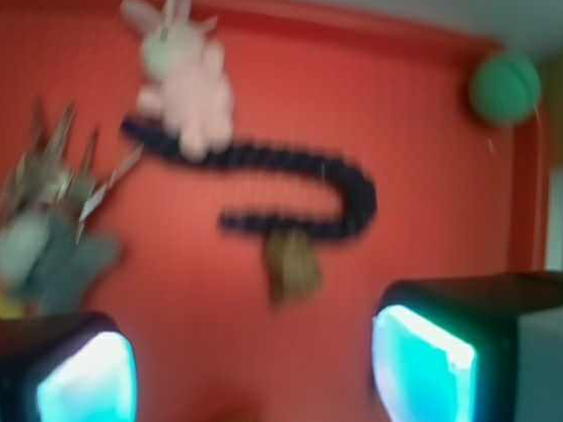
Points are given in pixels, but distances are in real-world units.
Q1. Checking: how far is the spot at pixel (11, 267) from the spot at pixel (100, 49)?
A1. 5.3 in

Q2. Range to the spot at pixel (12, 280)?
A2. 5.6 in

Q3. How far is it from the bunny seen at (185, 68) over to the spot at pixel (325, 164)?
A3. 3.6 in

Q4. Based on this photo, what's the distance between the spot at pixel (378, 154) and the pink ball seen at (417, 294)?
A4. Not visible

Q5. How far apart are the spot at pixel (34, 34) and the ball seen at (506, 86) in real space, point to point?
A5. 11.2 in

